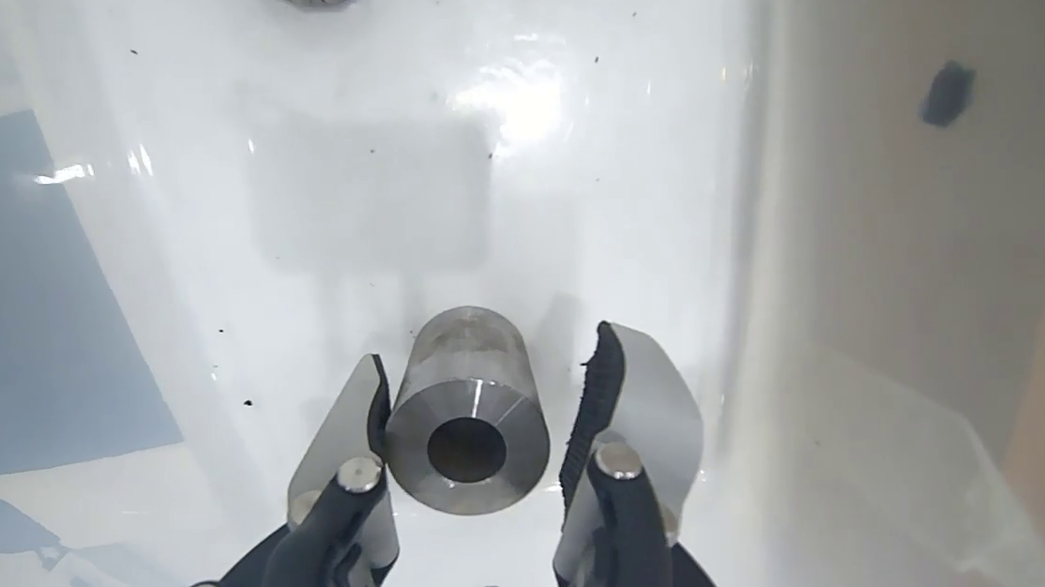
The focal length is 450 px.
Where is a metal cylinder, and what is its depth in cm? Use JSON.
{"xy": [469, 442], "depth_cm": 10.1}
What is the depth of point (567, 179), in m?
0.12
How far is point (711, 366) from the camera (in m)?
0.15
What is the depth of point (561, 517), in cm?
17.6
